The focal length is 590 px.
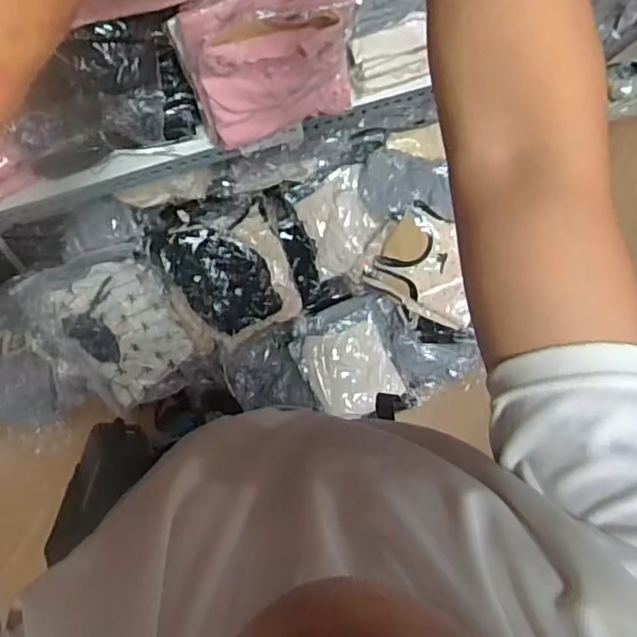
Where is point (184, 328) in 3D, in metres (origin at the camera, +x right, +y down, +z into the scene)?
(-0.293, 0.022, 1.292)

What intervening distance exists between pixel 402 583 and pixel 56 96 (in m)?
0.654

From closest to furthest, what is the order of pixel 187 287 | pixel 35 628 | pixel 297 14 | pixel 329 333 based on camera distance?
pixel 35 628, pixel 297 14, pixel 187 287, pixel 329 333

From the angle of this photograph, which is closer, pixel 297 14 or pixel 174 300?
pixel 297 14

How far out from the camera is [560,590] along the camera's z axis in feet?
0.792

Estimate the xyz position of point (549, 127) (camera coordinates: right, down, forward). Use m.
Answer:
(0.116, -0.096, 0.296)

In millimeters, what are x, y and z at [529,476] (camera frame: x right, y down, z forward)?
(104, 78, 290)

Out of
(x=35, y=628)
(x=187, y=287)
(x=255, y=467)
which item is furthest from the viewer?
(x=187, y=287)

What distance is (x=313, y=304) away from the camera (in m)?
1.400

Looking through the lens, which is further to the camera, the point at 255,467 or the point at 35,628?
the point at 255,467

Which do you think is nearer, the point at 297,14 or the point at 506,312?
the point at 506,312

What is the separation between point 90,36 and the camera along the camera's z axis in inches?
25.31

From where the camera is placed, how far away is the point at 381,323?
1.370 meters

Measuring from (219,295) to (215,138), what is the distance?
0.418 metres

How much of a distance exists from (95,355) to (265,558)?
100.8 cm

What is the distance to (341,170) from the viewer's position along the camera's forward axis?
1352mm

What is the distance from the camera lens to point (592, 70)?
0.295 metres

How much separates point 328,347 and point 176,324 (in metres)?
0.345

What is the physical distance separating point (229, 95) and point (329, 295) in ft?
2.268

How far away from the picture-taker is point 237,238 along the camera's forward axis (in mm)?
1240

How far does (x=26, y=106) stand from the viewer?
0.671m

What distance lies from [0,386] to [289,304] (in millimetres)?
603

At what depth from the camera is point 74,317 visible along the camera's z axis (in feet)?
3.872
